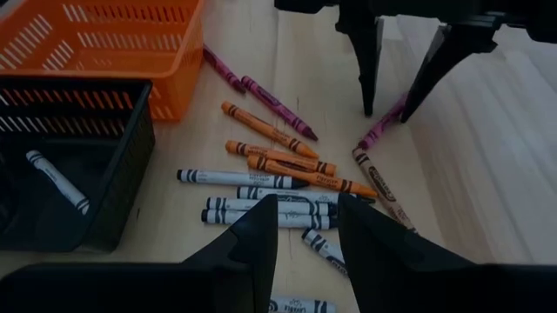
> How much more must the gripper move forward for its fingers to be level with the orange tray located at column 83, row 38?
A) 41 cm B) 20 cm
B) 20 cm
> Sighting down the gripper, is the grey-white crayon located at column 213, row 216 within 3 cm of that line?
A) No B) Yes
A) No
> How far across, left or right, is the orange tray from the jaws?
A) 20 cm left B) 20 cm right
A) 20 cm left
> Report the distance the grey-white crayon located at column 213, row 216 lies ahead of the fingertips along the gripper's heading.
A) 3 cm B) 6 cm
B) 6 cm
